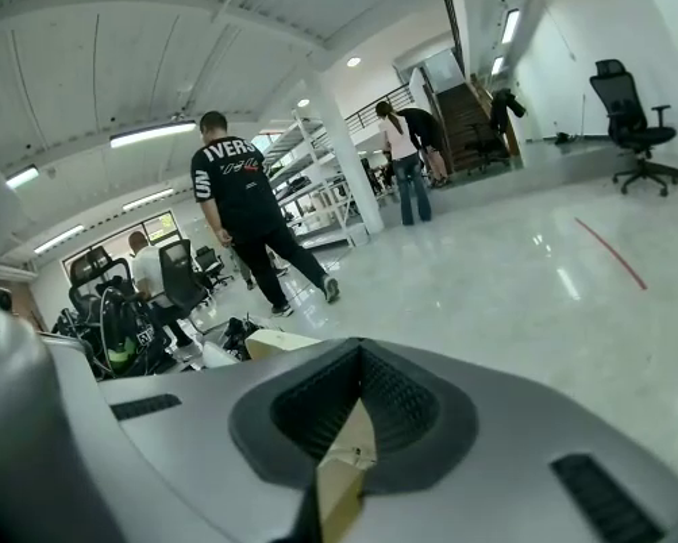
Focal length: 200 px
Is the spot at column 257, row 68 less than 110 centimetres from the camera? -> no
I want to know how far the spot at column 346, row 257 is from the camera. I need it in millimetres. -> 2482 millimetres
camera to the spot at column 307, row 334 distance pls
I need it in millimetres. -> 1318 millimetres
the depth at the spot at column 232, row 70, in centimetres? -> 176.6 centimetres
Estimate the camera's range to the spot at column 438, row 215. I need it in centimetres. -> 235.9 centimetres
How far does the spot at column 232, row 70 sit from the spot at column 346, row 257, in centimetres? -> 290.4 centimetres
